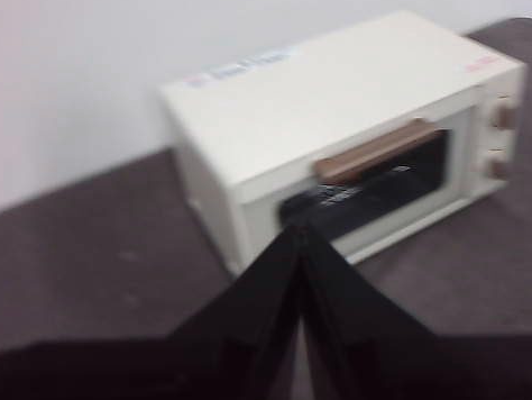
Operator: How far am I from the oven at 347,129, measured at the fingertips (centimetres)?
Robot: 37.5 cm
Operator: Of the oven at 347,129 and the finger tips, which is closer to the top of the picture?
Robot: the oven at 347,129
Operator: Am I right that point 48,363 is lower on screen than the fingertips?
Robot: yes
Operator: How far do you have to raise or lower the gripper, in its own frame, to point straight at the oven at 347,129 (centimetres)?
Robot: down by 9.5 cm
